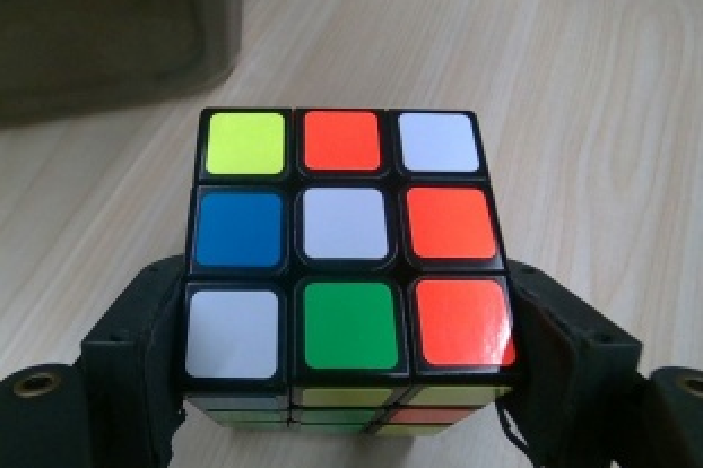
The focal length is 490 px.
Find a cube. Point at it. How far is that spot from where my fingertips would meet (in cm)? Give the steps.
Where the fingertips would meet: at (338, 299), depth ≈ 11.4 cm
Cube: at (344, 222), depth ≈ 8.8 cm
Ahead = object depth − fingertip depth = 8.8 − 11.4 = -2.6 cm
Right of the fingertips ≈ -0.1 cm
Down from the fingertips ≈ -1.5 cm
Total distance = √(ahead² + right² + down²) = √((-2.6)² + (-0.1)² + (-1.5)²) = 3.0 cm
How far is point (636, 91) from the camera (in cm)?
19.4
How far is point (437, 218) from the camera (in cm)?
8.8
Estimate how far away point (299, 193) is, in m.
0.090
